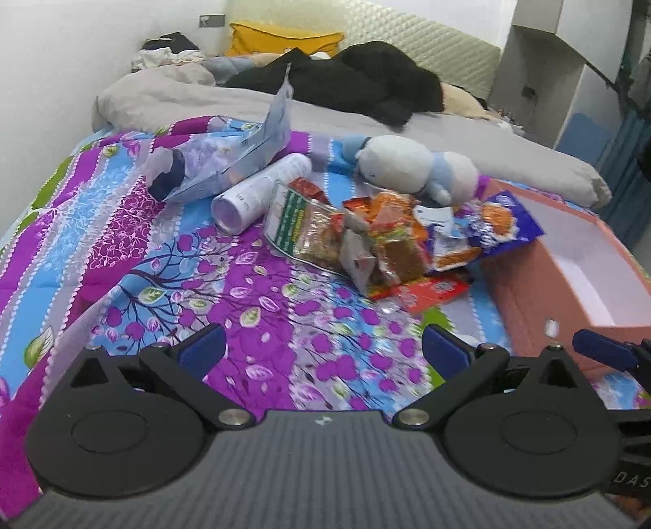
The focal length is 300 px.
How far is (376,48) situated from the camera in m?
0.818

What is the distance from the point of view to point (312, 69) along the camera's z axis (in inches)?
27.69

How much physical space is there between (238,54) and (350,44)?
66.5 centimetres

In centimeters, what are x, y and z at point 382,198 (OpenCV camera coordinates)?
(8.1, -8.2, 42.7)

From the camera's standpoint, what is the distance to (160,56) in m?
1.183

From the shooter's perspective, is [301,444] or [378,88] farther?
[378,88]

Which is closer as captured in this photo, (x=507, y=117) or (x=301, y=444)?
(x=301, y=444)

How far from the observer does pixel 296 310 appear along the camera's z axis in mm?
315

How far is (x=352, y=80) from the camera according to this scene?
0.725 meters

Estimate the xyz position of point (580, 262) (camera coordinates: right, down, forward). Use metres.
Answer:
(0.572, 0.015, 0.508)

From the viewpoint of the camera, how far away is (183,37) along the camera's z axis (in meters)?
1.400

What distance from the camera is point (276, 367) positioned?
261mm

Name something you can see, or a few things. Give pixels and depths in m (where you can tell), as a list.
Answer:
- clear pouch [228, 163]
- flat red packet [427, 291]: 0.363 m
- green label [297, 222]: 0.386 m
- white tube [261, 193]: 0.403 m
- blue-purple packet [496, 228]: 0.351 m
- open pink box [525, 301]: 0.320 m

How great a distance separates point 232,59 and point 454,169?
2.782 feet

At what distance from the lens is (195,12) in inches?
52.81

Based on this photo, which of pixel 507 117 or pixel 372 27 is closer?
pixel 372 27

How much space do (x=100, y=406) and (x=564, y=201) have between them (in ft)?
3.690

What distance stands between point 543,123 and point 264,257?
2273mm
